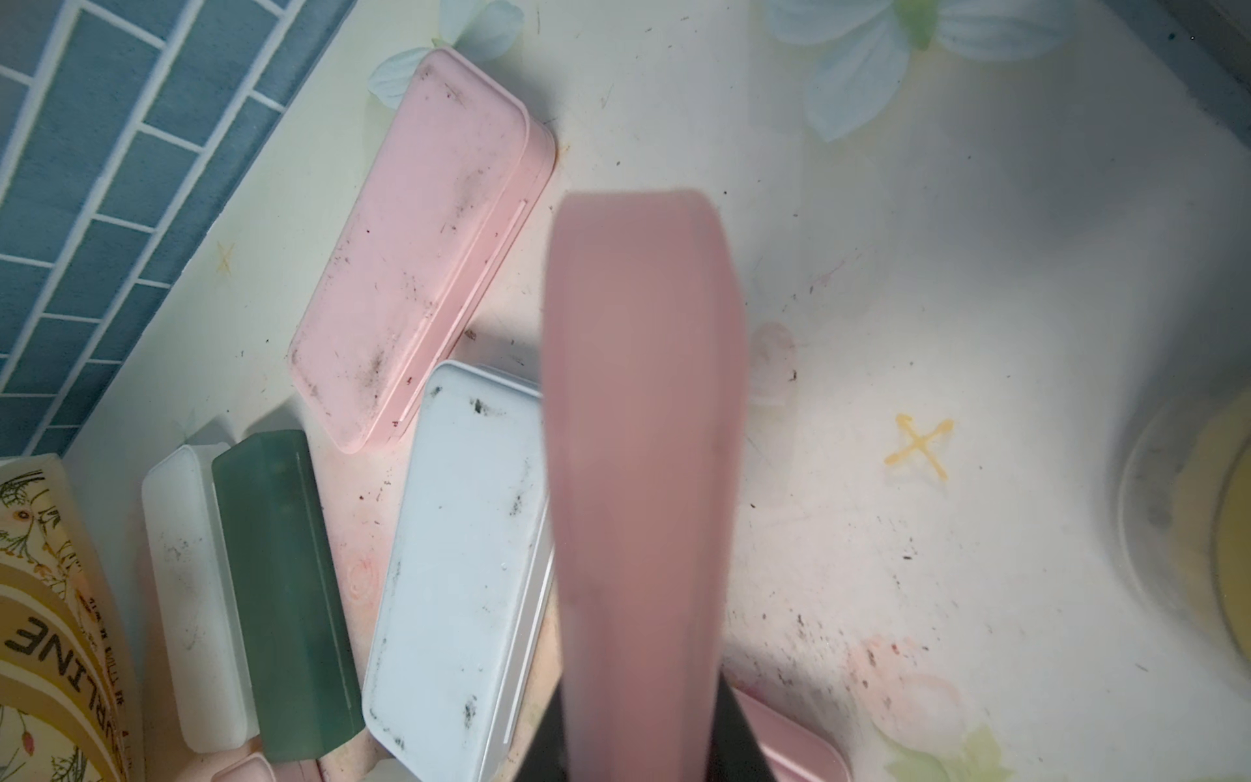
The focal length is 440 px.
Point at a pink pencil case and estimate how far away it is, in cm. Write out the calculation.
Location: (466, 156)
Opposite edges: (322, 424), (502, 88)
Apparent size = √((502 − 322)² + (424 − 88)²) = 381 px
True size ≈ 19.9 cm
Distance = focal length × true size / apparent size = 440 × 19.9 / 381 = 23.0 cm
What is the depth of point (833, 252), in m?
0.178
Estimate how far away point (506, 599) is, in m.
0.204
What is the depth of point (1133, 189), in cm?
14.3
